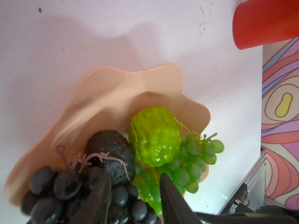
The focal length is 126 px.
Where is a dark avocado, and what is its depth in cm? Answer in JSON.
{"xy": [109, 151], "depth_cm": 13.3}
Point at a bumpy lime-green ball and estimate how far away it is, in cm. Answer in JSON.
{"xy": [154, 135], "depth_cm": 14.4}
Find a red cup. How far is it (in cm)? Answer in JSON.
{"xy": [272, 23], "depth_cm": 26.0}
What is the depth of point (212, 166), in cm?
35.5
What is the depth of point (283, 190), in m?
0.576
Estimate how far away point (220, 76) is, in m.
0.315
